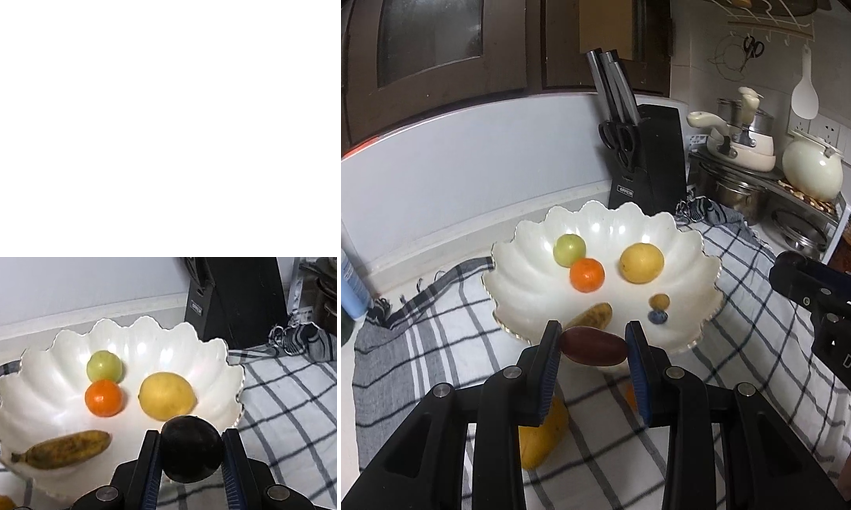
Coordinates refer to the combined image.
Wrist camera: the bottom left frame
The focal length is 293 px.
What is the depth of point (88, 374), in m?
0.375
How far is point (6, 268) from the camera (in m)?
0.387
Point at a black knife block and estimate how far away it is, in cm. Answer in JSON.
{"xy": [234, 272], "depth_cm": 39.0}
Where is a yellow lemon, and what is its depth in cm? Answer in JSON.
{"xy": [166, 395], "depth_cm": 30.8}
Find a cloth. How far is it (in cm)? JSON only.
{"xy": [328, 438], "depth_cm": 31.3}
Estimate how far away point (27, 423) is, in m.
0.299
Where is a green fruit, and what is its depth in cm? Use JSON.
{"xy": [104, 366], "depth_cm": 36.5}
